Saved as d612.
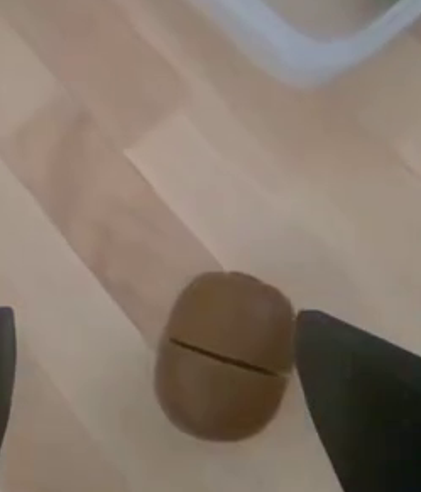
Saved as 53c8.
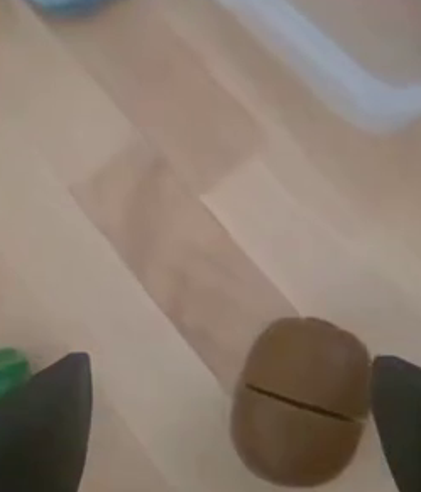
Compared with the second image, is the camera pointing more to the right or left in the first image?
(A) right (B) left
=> A
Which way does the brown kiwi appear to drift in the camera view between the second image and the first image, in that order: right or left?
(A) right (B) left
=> B
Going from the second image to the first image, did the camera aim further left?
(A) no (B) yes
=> A
